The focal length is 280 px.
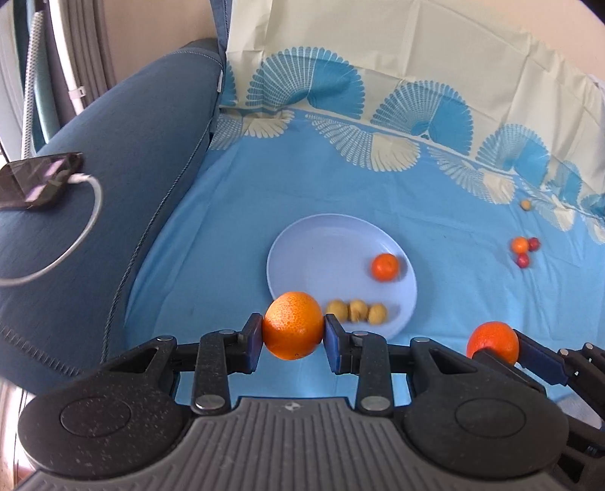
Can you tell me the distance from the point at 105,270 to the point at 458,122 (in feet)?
2.45

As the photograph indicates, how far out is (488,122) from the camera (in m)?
0.53

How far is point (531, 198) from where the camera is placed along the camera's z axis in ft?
1.78

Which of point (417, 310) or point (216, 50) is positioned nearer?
point (417, 310)

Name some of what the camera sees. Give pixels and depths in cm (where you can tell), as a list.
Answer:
- pale blue plate [324, 241]: 39.1 cm
- blue armrest [113, 170]: 25.9 cm
- small tangerine [385, 266]: 35.5 cm
- phone [34, 181]
- blue cloth [226, 246]: 37.5 cm

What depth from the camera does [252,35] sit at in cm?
44.1

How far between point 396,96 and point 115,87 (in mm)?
564

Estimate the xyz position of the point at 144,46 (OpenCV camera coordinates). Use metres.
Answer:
(-0.472, -0.645, 0.603)

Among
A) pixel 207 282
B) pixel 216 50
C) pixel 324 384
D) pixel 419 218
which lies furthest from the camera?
pixel 216 50

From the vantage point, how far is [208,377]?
0.07 meters

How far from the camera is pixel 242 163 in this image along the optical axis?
0.47m

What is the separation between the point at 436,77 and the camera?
19.05 inches

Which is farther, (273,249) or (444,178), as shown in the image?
(444,178)

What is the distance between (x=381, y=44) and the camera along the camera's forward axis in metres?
0.45

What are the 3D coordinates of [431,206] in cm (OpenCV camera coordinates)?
(25.3, -8.6, 47.6)

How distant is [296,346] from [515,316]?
16.87 inches

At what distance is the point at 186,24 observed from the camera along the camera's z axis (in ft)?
1.85

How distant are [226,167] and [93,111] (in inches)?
9.72
